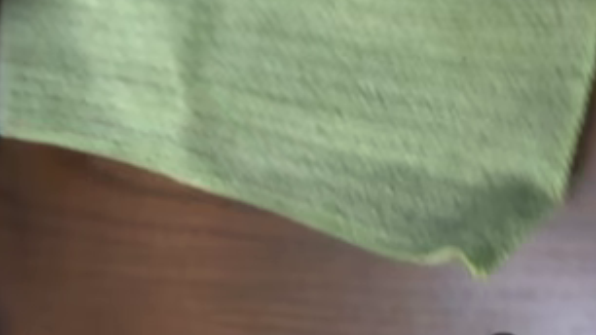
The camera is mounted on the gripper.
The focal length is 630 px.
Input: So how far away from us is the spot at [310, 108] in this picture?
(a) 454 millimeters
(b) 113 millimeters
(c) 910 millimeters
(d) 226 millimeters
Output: d
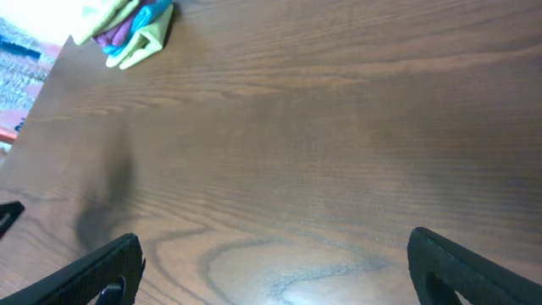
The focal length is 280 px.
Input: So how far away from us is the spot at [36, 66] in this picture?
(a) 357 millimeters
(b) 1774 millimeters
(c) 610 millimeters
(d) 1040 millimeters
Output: d
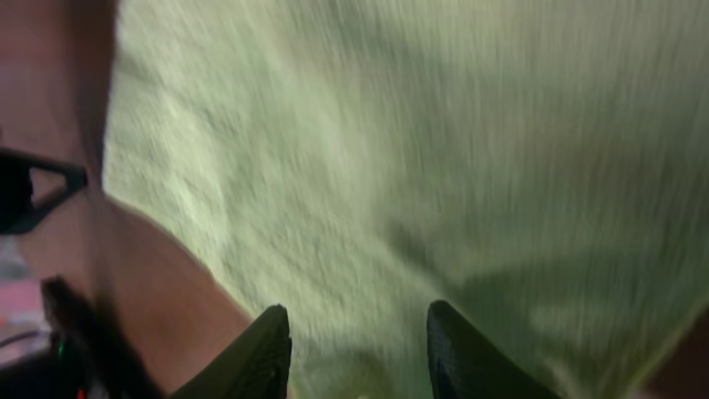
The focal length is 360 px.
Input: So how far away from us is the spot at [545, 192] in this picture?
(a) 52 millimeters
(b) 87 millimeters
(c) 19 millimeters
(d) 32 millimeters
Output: b
